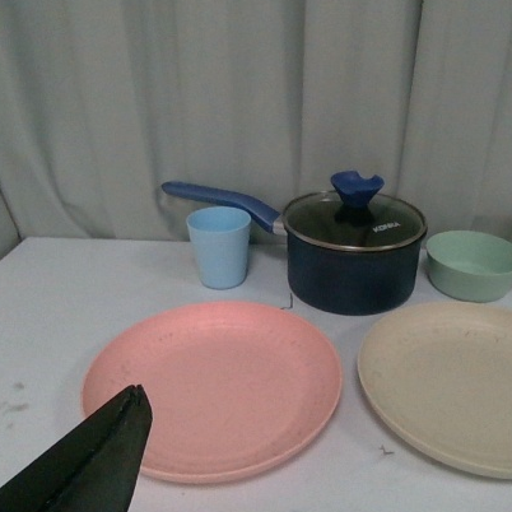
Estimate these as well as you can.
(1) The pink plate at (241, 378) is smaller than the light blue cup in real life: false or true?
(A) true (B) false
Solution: (B) false
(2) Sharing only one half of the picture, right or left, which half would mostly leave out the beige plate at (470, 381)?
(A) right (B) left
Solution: (B) left
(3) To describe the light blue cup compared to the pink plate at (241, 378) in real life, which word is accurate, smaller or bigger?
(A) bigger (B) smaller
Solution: (B) smaller
